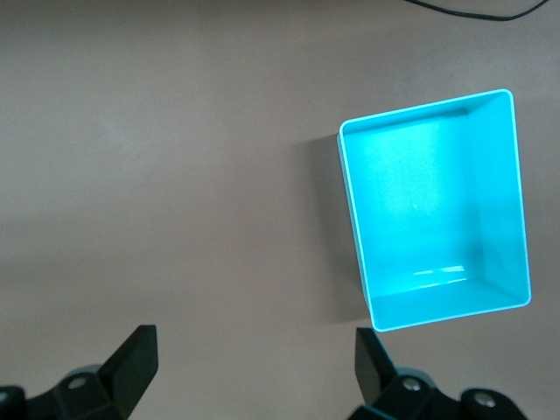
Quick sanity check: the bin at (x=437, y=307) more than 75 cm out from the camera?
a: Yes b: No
b: No
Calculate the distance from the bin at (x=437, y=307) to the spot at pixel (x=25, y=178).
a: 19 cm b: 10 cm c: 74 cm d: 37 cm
c: 74 cm
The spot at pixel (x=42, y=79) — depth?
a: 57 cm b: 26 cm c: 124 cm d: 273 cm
a: 57 cm
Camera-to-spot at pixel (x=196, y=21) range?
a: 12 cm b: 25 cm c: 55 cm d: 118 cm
c: 55 cm
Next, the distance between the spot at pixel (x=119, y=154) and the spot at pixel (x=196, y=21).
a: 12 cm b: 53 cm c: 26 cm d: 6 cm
c: 26 cm
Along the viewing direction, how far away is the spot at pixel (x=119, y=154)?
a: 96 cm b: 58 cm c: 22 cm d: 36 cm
b: 58 cm
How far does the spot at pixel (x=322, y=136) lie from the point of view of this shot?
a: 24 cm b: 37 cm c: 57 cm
c: 57 cm
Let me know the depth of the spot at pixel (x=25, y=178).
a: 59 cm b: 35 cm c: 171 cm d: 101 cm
a: 59 cm
